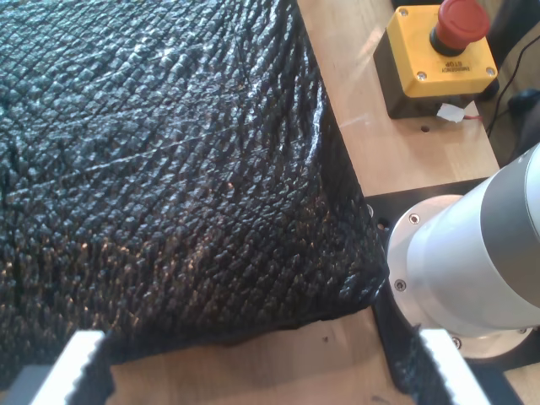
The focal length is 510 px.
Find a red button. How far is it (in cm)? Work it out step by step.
Location: (464, 21)
Endpoints: (437, 24), (488, 24)
Apparent size = 488 − 437 = 51 px
Real size ≈ 4.0 cm
Distance from the camera = focal length × real size ÷ apparent size = 510 × 4.0 ÷ 51 = 40.0 cm
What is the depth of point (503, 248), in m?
0.265
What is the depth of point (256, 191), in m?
0.295
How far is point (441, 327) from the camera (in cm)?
35.2
